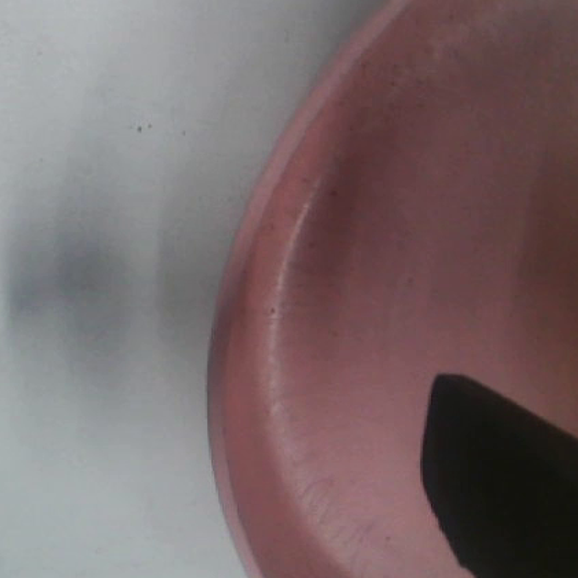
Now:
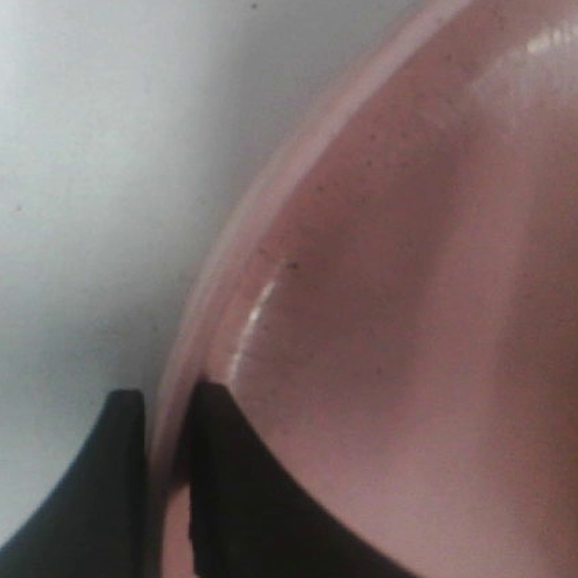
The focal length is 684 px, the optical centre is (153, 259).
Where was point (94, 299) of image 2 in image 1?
[237, 208]
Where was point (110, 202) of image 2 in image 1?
[253, 129]
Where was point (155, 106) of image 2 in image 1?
[292, 52]
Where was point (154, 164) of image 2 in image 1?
[289, 98]
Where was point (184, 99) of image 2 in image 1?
[315, 47]
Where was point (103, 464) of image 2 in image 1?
on the gripper
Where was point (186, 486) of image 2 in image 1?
on the gripper
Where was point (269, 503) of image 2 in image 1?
on the gripper
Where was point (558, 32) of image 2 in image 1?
out of view
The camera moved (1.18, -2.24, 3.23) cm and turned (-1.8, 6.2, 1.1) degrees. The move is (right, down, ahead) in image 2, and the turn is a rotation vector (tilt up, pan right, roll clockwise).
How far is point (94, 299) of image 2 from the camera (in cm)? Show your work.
Match in image 1: (237, 208)
Lens distortion: small
Corrected for the turn = (237, 208) rotated by (1.8, -6.2, -1.1) degrees = (162, 186)
Shift in y = 186 - 299 = -113 px
Pixels from centre = 186 - 259 = -73 px
Depth = (focal length × move down - pixels from centre × move ahead) / shift = (684 × (-2.24) - (-73) × 3.23) / (-113) = (-1532.16 - (-235.79)) / (-113) = -1296.37 / (-113) = 11.5 cm
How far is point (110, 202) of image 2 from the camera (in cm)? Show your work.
Match in image 1: (253, 129)
Lens distortion: small
Corrected for the turn = (253, 129) rotated by (1.8, -6.2, -1.1) degrees = (176, 107)
Shift in y = 107 - 202 = -95 px
Pixels from centre = 107 - 259 = -152 px
Depth = (focal length × move down - pixels from centre × move ahead) / shift = (684 × (-2.24) - (-152) × 3.23) / (-95) = (-1532.16 - (-490.96)) / (-95) = -1041.2 / (-95) = 11.0 cm
